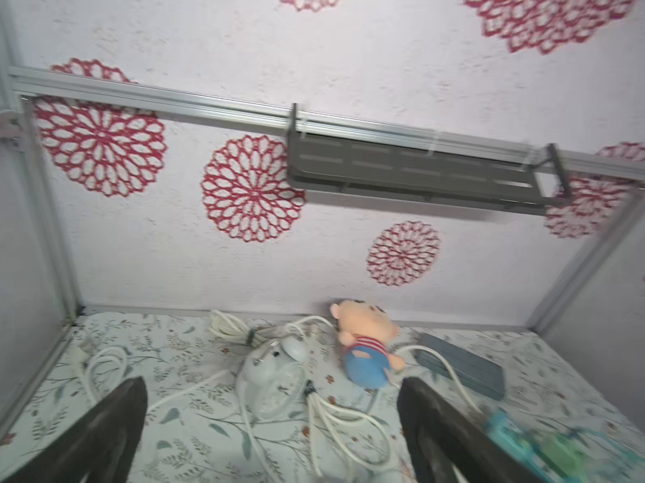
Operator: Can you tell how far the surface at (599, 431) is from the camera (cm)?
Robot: Approx. 58.8 cm
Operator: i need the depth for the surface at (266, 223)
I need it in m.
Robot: Approx. 0.524 m
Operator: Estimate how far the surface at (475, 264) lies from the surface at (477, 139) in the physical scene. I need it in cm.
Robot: Approx. 30.1 cm
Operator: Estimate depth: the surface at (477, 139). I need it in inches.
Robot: Approx. 20.5 in
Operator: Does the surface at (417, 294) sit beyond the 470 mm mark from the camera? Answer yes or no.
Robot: Yes
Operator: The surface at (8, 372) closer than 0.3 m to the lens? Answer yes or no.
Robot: No
